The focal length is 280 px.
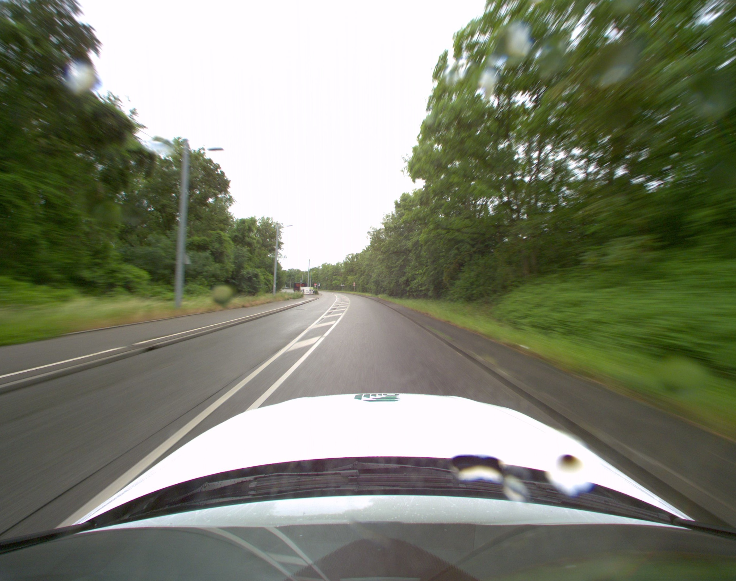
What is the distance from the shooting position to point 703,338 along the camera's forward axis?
409 centimetres

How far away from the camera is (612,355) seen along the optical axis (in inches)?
185

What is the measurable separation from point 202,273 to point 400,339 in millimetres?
21558

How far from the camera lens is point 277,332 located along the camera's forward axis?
1023 centimetres

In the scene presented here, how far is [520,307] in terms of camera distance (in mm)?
9050

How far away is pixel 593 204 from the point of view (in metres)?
8.40

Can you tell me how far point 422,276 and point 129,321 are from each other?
997 inches

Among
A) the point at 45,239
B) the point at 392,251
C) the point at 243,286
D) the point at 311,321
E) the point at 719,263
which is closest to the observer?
the point at 719,263

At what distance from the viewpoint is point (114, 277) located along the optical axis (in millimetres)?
17241

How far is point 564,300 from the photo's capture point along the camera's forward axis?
776 cm

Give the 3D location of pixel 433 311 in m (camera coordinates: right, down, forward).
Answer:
(3.33, 1.22, 15.21)

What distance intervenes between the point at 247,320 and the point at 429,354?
10.4 meters

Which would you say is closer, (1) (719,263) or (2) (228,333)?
(1) (719,263)

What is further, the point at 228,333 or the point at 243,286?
the point at 243,286

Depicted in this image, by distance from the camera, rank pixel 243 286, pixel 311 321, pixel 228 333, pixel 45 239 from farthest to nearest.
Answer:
1. pixel 243 286
2. pixel 45 239
3. pixel 311 321
4. pixel 228 333

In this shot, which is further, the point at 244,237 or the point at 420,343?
the point at 244,237

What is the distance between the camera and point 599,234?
450 inches

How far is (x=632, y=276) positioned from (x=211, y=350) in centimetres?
1188

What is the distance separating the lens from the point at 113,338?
7779mm

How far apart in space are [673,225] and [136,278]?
27719 millimetres

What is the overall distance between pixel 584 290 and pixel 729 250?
292 cm

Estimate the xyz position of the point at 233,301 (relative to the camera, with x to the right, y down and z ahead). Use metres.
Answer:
(-9.84, 0.89, 19.46)

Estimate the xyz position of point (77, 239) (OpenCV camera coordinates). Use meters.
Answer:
(-16.59, -2.74, 15.47)
